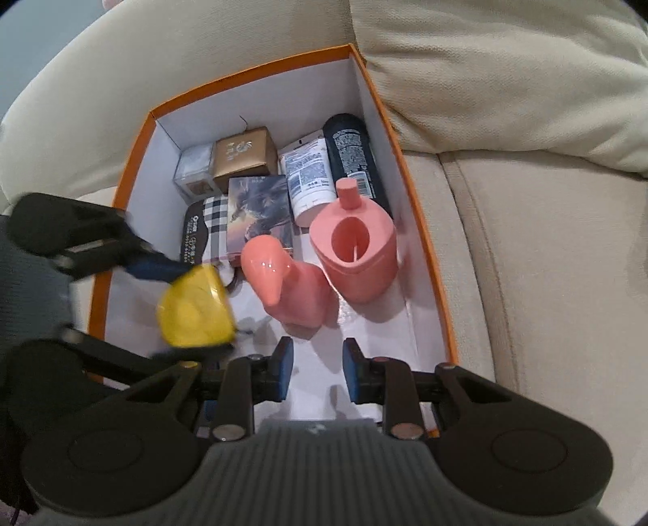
Input: From the camera, how far is the picture box? Answer "NOT_FOUND" if you can't see it.
Output: 24.6 cm.
Input: Give the pixel coordinates of a black can. Answer "NOT_FOUND" if you can't see it.
Output: (352,158)
Input: Estimate how far from the lens the beige sofa seen at (546,242) is. Answer "NOT_FOUND" if you can't see it.
Output: 20.1 cm.
Input: What's the camera's distance to the cushion seen at (506,73)? Answer "NOT_FOUND" if you can't see it.
Output: 17.8 cm.
